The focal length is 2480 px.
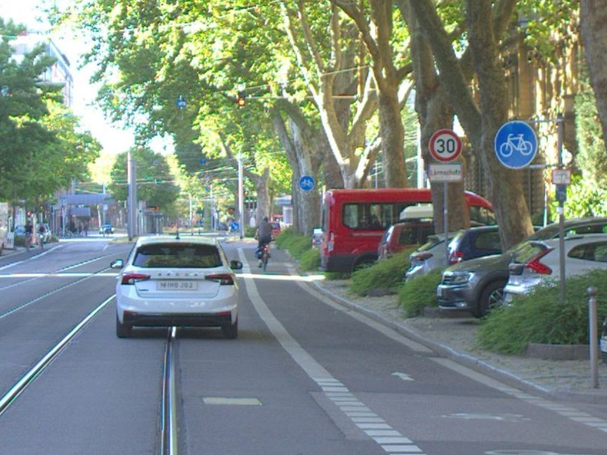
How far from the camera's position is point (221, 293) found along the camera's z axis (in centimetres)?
3367

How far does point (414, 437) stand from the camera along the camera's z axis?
18466 millimetres

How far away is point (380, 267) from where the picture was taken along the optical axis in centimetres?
6391

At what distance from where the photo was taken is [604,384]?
87.1ft

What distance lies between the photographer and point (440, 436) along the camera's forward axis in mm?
18674

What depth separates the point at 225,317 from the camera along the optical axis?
33688mm

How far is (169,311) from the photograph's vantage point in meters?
33.5

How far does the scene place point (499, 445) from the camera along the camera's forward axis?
17.8 metres

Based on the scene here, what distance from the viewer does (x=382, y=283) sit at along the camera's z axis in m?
56.4
